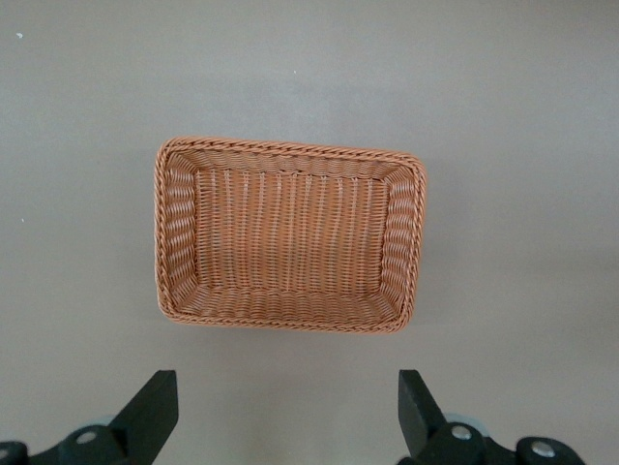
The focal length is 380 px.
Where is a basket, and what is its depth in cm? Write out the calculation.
Position in the image: (280, 234)
Edge pixels: (156, 228), (419, 242)
Size in pixels = √((419 − 156)² + (242 − 228)²) = 263 px
Real size ≈ 33.8 cm
Depth = focal length × real size ÷ size in pixels = 380 × 33.8 ÷ 263 = 48.8 cm
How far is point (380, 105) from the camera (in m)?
0.515
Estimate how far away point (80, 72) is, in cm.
49.4
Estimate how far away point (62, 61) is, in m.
0.491
